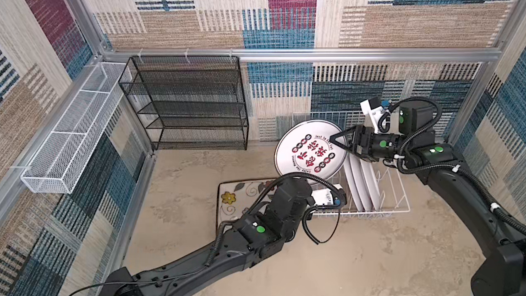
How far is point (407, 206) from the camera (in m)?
0.907
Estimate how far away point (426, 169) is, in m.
0.602
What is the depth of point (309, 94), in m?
1.113
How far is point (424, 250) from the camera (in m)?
0.946
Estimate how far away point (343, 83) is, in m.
1.077
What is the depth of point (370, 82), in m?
1.080
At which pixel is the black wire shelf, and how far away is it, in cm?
(189, 102), 112.1 cm
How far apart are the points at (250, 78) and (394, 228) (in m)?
0.679
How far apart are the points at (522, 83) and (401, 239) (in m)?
0.556
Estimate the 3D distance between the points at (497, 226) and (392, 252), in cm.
48.2
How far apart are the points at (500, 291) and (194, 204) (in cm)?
86.4
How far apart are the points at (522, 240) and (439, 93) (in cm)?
77.1
